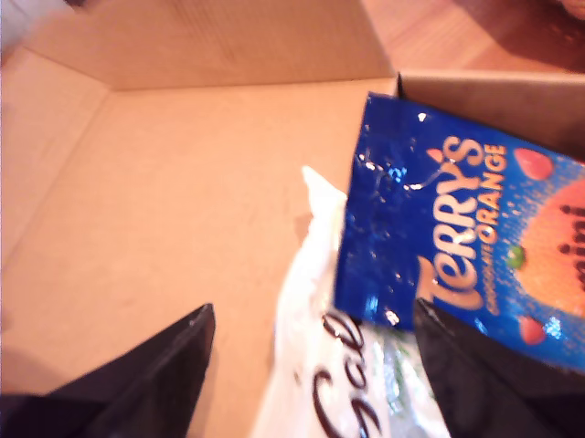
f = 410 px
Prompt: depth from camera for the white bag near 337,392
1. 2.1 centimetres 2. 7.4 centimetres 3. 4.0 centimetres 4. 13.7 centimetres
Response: 4

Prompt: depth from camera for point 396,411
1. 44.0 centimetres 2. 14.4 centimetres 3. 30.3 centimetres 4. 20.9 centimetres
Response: 2

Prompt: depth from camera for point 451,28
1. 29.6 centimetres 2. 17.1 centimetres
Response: 1

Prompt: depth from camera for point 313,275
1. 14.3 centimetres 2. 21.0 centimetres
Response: 1

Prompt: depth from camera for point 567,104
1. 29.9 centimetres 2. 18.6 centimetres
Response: 2

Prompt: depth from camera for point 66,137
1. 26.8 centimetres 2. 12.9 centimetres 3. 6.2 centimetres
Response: 1

